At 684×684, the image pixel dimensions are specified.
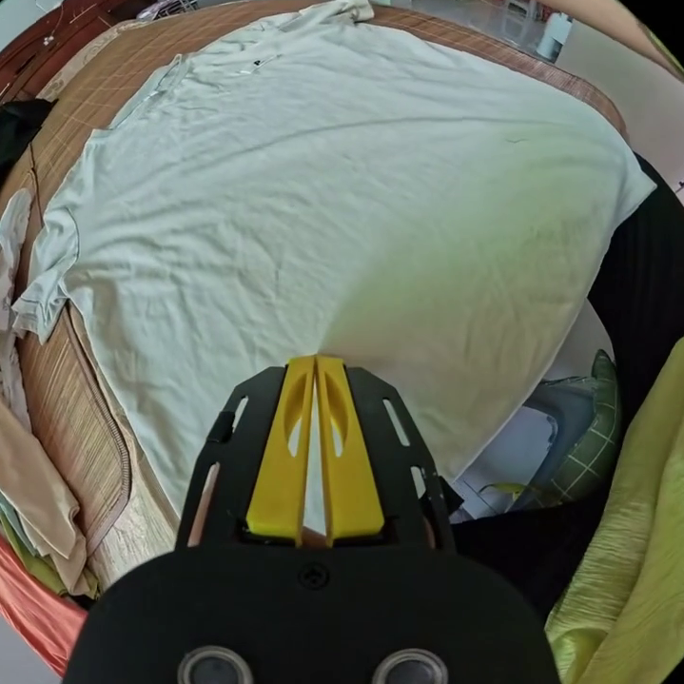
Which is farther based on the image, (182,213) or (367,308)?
(182,213)

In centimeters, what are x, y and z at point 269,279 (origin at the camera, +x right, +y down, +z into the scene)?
(-6.6, -5.9, 24.0)

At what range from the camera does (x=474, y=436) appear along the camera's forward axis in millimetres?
186

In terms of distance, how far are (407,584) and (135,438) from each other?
309 mm

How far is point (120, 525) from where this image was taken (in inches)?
8.32

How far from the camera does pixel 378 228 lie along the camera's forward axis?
23.1 cm

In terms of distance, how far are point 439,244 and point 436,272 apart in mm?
28

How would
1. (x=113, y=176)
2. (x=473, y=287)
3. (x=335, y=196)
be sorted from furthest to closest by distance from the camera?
(x=113, y=176), (x=335, y=196), (x=473, y=287)

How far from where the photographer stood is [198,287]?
0.816 feet

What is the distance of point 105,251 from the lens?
269 mm

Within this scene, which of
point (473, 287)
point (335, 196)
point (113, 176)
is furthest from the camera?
point (113, 176)

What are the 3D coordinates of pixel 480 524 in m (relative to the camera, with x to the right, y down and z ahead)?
(0.208, 0.255, 0.303)

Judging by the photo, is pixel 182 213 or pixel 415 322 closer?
pixel 415 322

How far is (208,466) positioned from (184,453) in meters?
0.197

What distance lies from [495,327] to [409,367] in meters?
0.076

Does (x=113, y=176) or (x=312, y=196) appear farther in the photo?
(x=113, y=176)

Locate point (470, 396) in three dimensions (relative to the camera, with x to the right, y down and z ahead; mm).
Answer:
(98, 39, 189)

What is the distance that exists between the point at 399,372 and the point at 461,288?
0.084 m

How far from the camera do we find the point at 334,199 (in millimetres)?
246

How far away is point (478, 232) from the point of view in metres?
0.210

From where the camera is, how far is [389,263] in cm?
22.1

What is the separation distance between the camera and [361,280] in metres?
0.223

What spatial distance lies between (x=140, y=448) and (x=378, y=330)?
0.901ft
